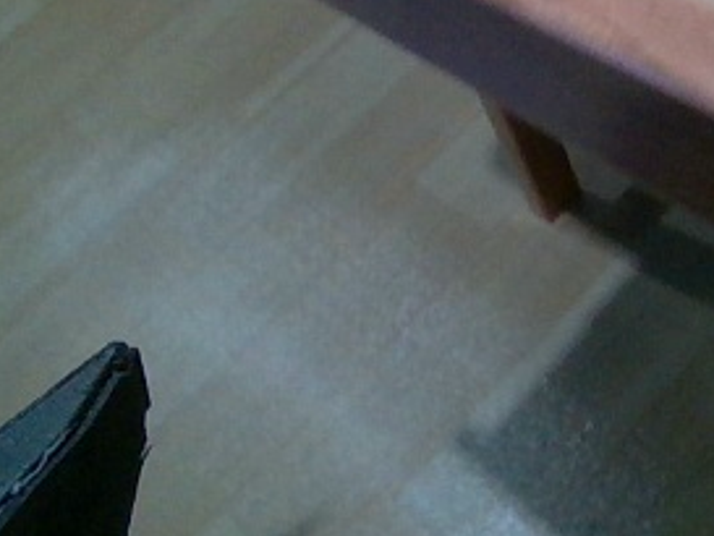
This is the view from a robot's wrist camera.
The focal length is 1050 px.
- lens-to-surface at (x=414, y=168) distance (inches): 46
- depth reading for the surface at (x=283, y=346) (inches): 43
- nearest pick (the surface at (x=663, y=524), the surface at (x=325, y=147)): surface at (x=663, y=524)
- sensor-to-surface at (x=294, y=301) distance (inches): 44
